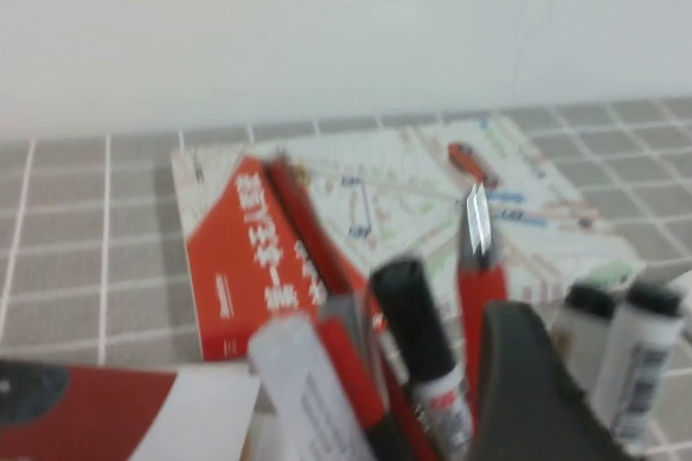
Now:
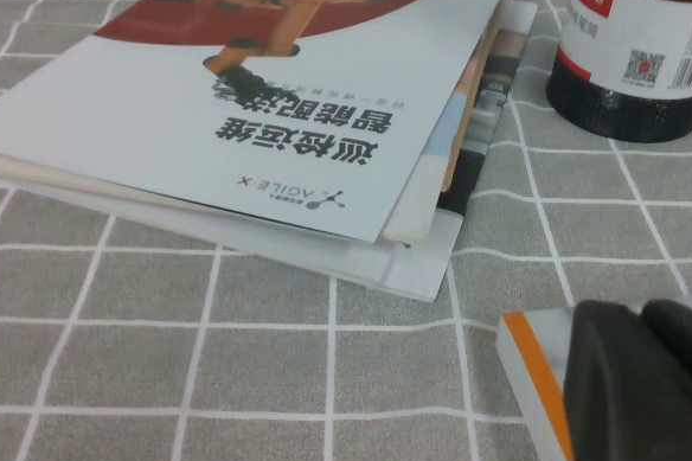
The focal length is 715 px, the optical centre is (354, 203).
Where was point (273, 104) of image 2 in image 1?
out of view
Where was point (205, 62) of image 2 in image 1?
out of view
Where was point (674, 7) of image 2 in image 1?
out of view
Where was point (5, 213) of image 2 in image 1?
out of view
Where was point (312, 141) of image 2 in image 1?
out of view
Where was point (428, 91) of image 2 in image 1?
out of view
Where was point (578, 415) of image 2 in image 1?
on the gripper
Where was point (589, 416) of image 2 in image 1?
on the gripper
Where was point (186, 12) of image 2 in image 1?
out of view
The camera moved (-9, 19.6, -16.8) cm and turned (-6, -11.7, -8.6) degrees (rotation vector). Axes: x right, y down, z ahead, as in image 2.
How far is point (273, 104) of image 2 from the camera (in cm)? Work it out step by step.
Match in image 1: out of view, so can't triangulate
Depth by eye ≈ 36.3 cm
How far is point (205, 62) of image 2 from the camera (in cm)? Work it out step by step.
Match in image 1: out of view, so can't triangulate
Depth by eye ≈ 39.7 cm
